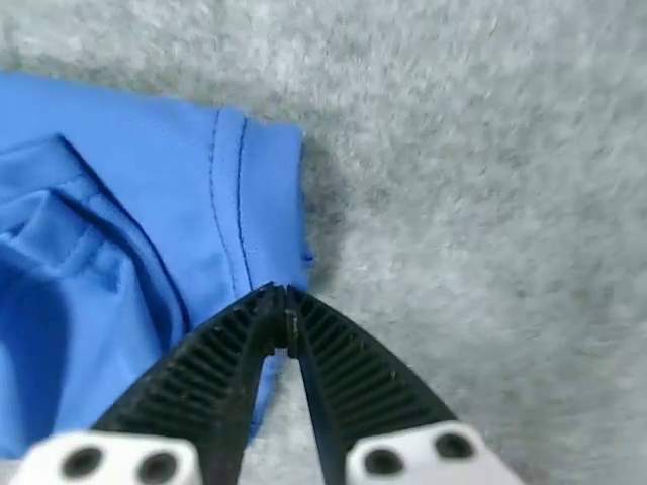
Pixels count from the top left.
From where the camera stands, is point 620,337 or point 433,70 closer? Point 433,70
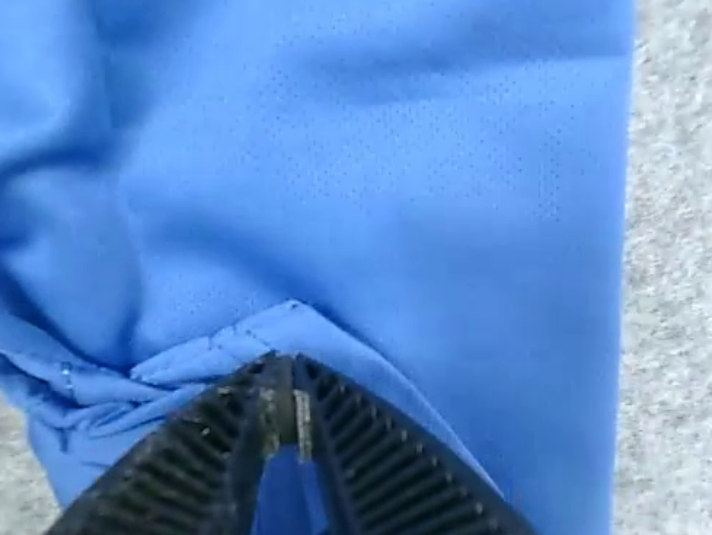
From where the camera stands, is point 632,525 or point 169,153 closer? Point 169,153
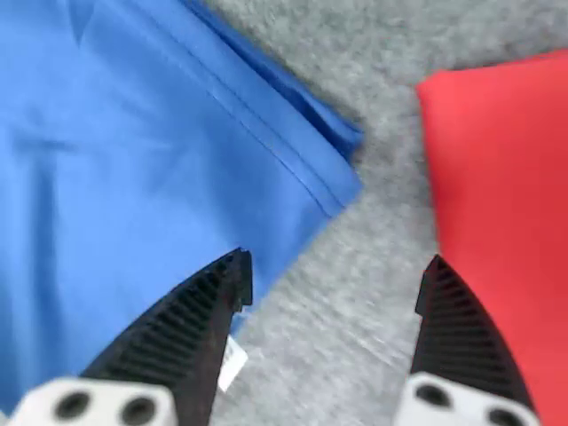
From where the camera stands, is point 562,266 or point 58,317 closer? Point 562,266
